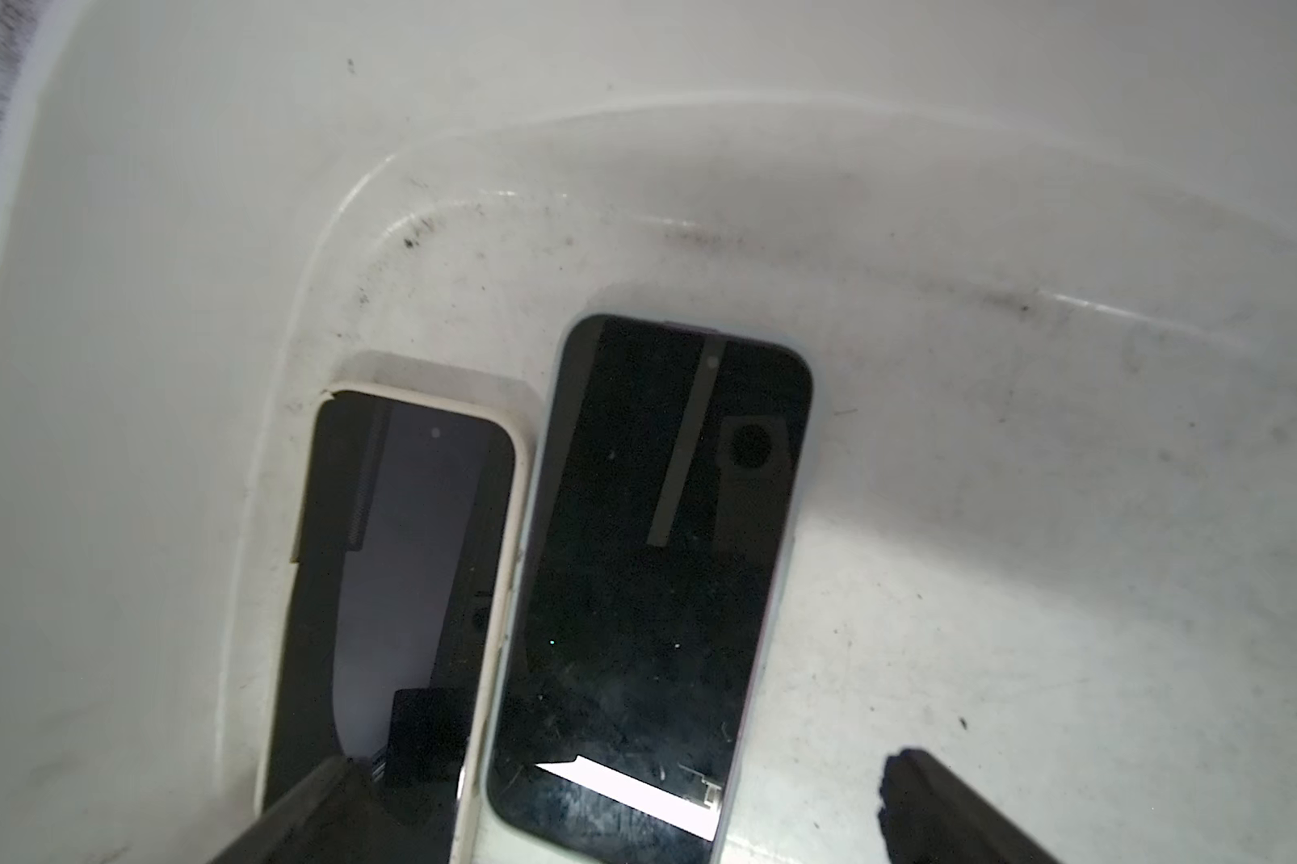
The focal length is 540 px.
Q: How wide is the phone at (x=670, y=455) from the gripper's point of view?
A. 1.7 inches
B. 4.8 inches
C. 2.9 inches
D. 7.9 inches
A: C
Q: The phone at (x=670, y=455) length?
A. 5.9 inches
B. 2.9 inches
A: A
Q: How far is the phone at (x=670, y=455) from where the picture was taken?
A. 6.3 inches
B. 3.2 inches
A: A
